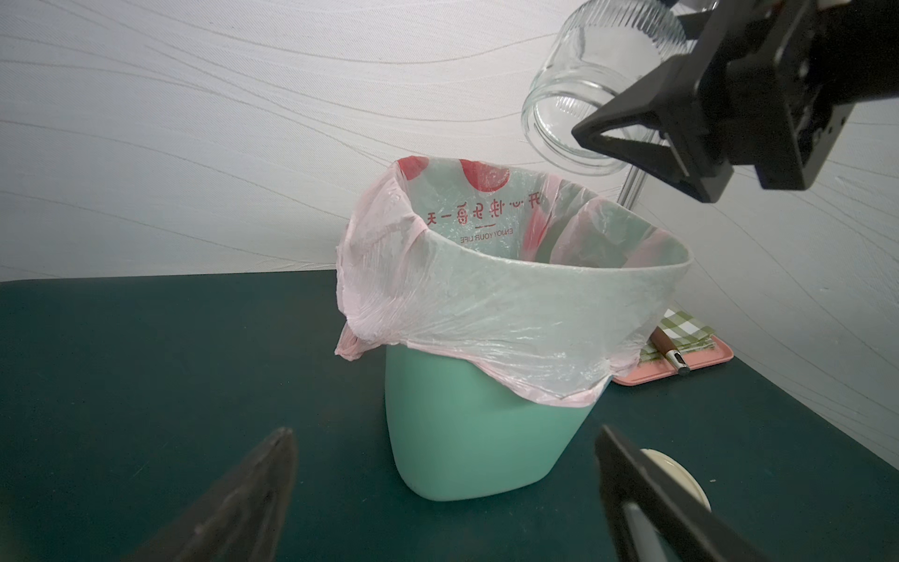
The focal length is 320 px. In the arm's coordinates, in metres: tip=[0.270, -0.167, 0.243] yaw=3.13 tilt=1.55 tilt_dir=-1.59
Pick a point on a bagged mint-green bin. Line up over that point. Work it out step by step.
Bagged mint-green bin: at (475, 441)
Spot straight below the gripper: below the picture
Error right in the picture ~ 0.048 m
Error up in the picture ~ 0.097 m
Picture right, in the arm's axes = (cos(yaw), sin(yaw)) = (cos(3.13), sin(3.13)) = (-1.000, 0.012)
Picture up, in the arm's axes = (-sin(yaw), cos(yaw)) = (-0.012, -1.000)
Move = error right * picture right + error up * picture up = 0.048 * (-1.000, 0.012) + 0.097 * (-0.012, -1.000) = (-0.049, -0.096) m
Goal = tip + move = (0.270, -0.167) + (-0.049, -0.096) = (0.221, -0.263) m
Distance to move = sqrt((-0.049)**2 + (-0.096)**2) = 0.108 m
Lined up already (within 0.02 m)? 0.108 >= 0.02, so no
